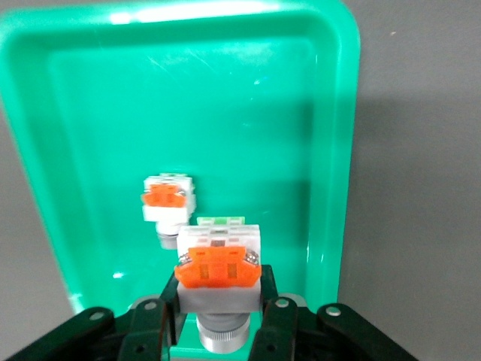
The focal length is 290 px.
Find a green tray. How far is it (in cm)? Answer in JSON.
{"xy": [231, 94], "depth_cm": 23.5}
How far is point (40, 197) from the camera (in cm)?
25.0
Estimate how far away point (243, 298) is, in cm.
12.9
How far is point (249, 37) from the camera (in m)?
0.216
